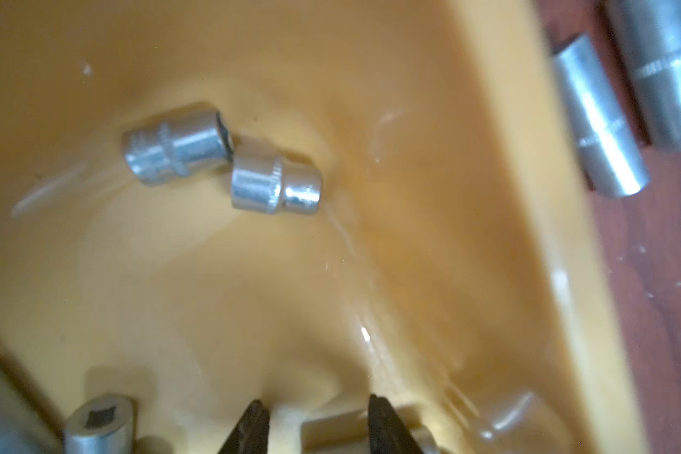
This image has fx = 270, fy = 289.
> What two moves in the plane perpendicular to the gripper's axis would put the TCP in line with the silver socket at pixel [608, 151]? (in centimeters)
right 8.7 centimeters; up 7.5 centimeters
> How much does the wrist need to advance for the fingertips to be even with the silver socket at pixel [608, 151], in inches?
1.0 inches
